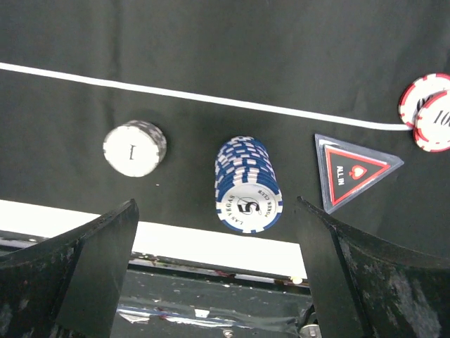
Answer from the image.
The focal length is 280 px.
Should you shift left or right to be lined up with the white striped poker chip at pixel (x=249, y=208)?
Answer:
Right.
How far does the arm still need to advance before the fingertips are even with the white striped poker chip at pixel (x=249, y=208)?
Answer:
0.9 cm.
